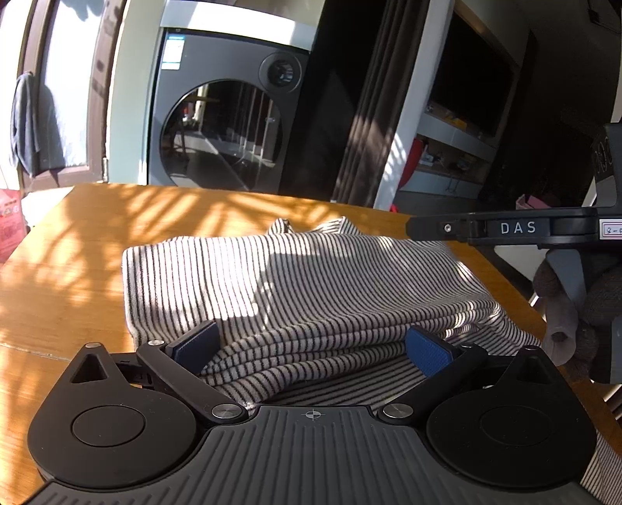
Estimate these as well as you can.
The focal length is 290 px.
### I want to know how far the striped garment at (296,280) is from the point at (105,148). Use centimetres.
They're about 117 centimetres apart.

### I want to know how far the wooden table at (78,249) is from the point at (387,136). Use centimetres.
They're about 128 centimetres apart.

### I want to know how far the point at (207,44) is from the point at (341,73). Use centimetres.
They're about 64 centimetres apart.

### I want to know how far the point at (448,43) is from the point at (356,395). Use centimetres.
They're about 277 centimetres apart.

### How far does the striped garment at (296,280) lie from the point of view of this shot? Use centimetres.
It's 17 centimetres away.

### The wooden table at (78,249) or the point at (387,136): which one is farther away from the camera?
That would be the point at (387,136).

